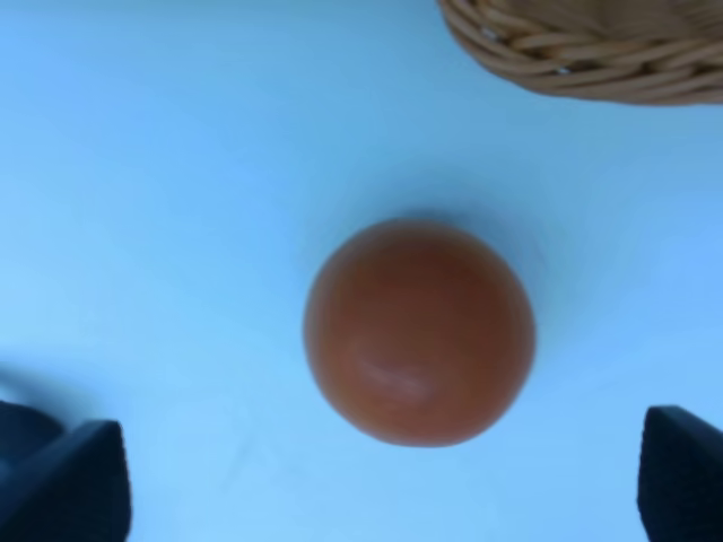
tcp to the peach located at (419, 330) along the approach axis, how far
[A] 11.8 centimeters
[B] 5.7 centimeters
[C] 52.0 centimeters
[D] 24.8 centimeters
[B] 5.7 centimeters
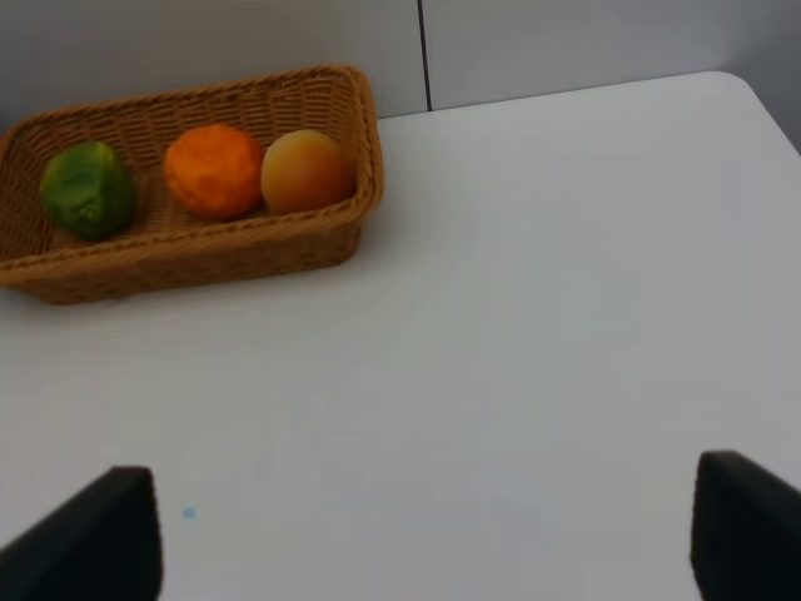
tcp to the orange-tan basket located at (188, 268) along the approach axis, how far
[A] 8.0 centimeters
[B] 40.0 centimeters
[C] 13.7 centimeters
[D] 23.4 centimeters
[B] 40.0 centimeters
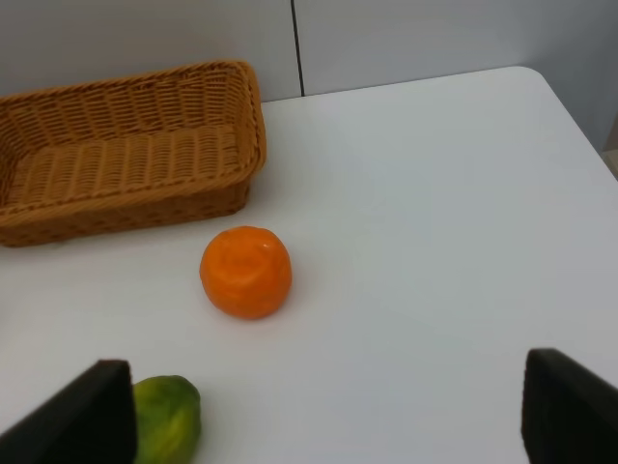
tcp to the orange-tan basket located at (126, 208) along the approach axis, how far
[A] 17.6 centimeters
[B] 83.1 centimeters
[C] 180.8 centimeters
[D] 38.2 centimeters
[D] 38.2 centimeters
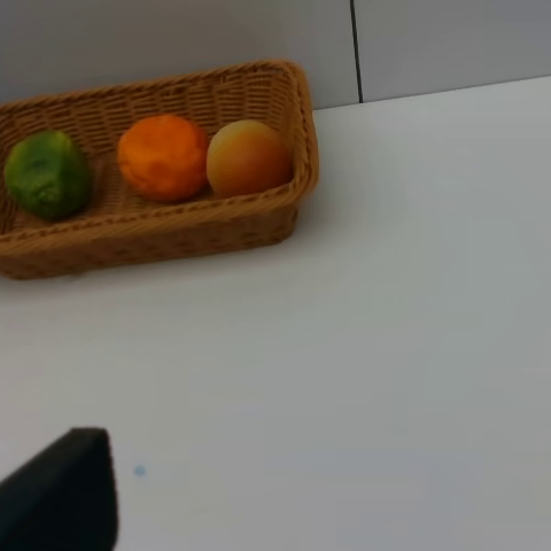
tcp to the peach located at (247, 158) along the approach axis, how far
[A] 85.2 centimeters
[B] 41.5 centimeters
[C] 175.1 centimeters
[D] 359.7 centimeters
[B] 41.5 centimeters
